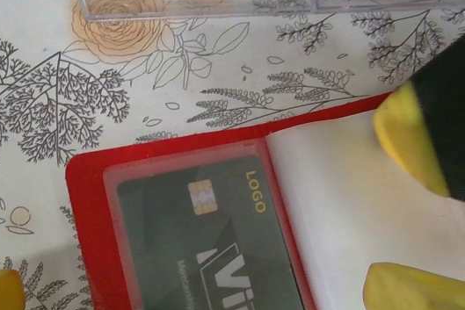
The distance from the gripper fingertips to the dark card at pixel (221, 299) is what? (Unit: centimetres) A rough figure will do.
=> Something like 3 centimetres.
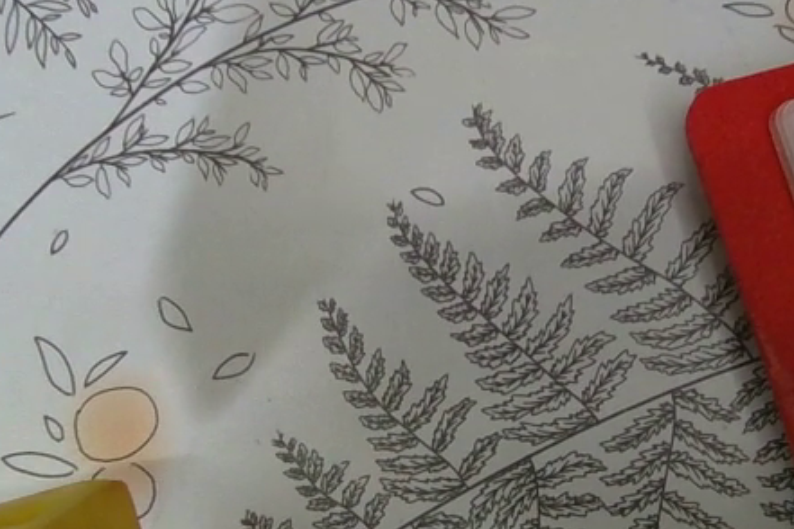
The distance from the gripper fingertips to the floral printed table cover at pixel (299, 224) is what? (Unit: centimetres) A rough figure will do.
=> Something like 5 centimetres.
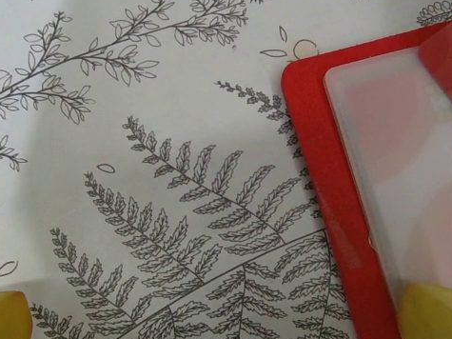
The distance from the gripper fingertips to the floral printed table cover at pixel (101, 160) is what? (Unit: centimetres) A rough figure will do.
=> Something like 5 centimetres.
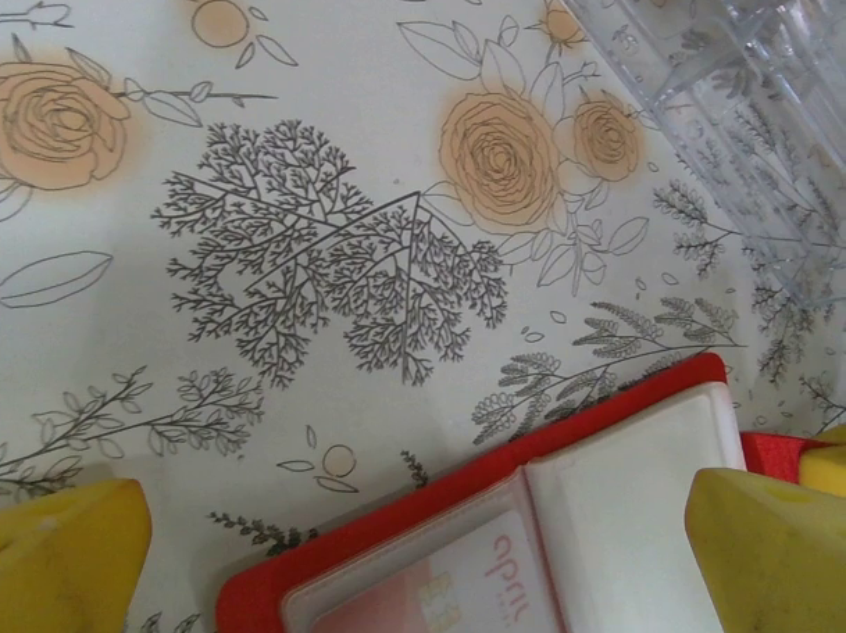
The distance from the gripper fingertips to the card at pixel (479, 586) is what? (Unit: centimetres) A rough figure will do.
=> Something like 4 centimetres.
